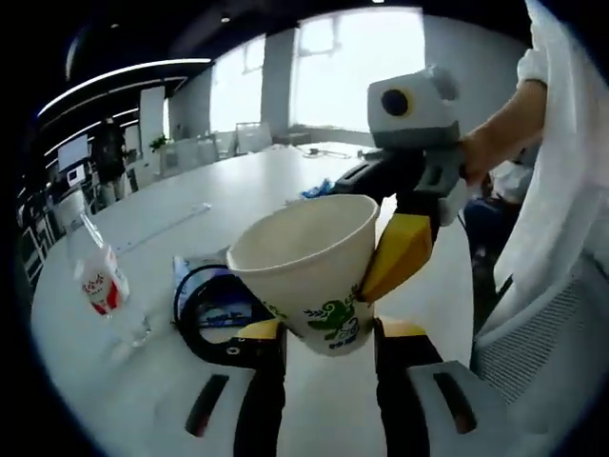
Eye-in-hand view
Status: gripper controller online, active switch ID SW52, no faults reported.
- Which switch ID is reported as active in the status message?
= The active switch ID is SW52.
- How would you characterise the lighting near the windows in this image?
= Very bright and overexposed
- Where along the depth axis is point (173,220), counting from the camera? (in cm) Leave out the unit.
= 38.4
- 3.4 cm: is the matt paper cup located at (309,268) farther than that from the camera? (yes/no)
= Yes
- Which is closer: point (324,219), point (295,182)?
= point (324,219)
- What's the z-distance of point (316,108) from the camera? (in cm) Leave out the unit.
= 228.2
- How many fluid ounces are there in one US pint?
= 16 US fluid ounces
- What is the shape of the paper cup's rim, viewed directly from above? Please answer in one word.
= Circular
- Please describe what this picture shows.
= A wide-angle view shows a paper cup held between gripper fingers above a white table, with a plastic bottle, a packet and another hand-held device nearby in an office-like room.
